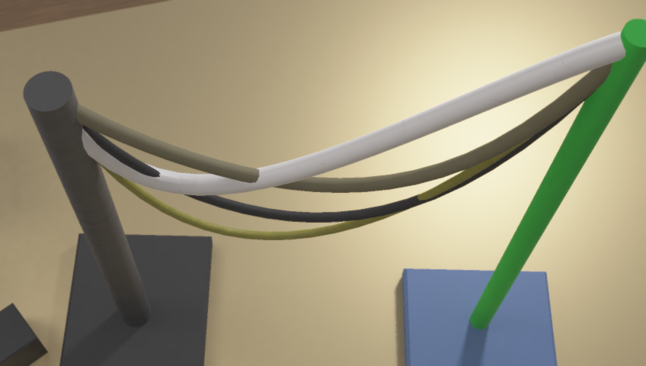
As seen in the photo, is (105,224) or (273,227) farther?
(273,227)

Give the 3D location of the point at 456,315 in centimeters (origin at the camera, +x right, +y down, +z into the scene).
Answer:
(9.1, 9.0, 62.6)

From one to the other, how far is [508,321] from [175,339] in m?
0.225

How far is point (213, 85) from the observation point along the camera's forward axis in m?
0.724

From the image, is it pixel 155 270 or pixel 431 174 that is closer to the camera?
pixel 431 174

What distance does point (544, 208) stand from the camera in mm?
462

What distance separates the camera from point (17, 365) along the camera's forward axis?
601mm

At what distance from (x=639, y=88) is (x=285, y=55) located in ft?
0.940

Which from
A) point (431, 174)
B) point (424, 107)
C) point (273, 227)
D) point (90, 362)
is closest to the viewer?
point (431, 174)

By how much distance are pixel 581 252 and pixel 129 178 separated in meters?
0.367

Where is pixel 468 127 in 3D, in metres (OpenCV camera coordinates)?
(0.113, -0.043, 0.716)

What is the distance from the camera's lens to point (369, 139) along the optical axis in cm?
41.4

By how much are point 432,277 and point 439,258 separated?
0.090 ft

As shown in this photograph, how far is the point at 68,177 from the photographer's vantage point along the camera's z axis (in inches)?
16.87

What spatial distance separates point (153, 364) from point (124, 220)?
0.382ft

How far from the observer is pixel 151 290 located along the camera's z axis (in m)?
0.626

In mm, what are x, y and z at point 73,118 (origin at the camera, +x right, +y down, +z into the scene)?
(-107, -27, 392)

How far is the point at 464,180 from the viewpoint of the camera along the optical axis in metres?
0.444

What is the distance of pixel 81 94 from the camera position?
71.6cm

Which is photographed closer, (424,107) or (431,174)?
(431,174)

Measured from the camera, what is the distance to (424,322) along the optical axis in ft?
2.045

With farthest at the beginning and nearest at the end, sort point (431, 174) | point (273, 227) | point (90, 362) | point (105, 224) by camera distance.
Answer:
point (273, 227), point (90, 362), point (105, 224), point (431, 174)

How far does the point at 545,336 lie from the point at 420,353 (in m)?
0.087
